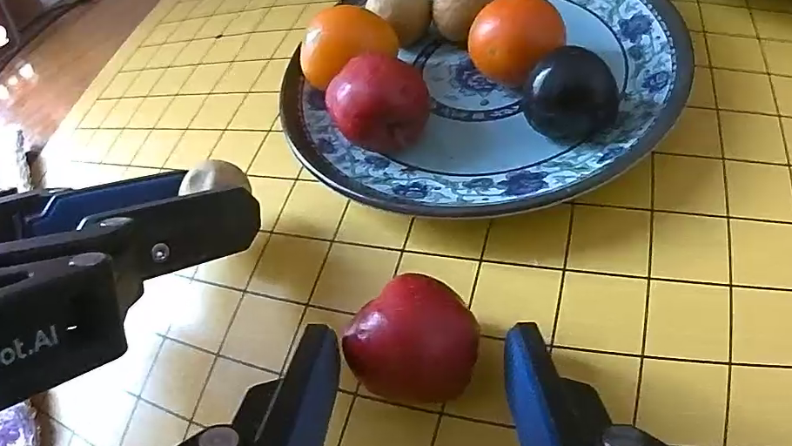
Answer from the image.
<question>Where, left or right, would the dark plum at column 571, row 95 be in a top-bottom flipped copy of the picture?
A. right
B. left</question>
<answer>A.</answer>
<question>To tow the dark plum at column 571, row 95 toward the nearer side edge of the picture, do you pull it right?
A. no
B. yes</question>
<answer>B.</answer>
